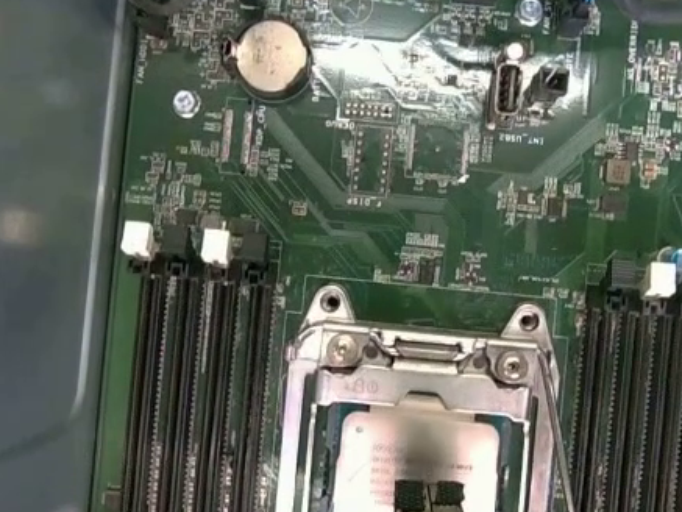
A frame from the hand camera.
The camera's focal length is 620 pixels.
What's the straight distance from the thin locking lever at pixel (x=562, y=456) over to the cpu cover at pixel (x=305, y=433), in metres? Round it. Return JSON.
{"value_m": 0.07}
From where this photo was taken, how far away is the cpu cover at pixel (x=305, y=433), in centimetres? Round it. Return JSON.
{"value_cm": 17}
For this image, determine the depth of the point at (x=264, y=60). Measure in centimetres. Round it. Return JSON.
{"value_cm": 17}
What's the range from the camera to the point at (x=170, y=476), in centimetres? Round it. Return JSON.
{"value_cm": 18}
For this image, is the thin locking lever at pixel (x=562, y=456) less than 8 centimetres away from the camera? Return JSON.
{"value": false}
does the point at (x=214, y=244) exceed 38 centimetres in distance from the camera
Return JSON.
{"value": false}
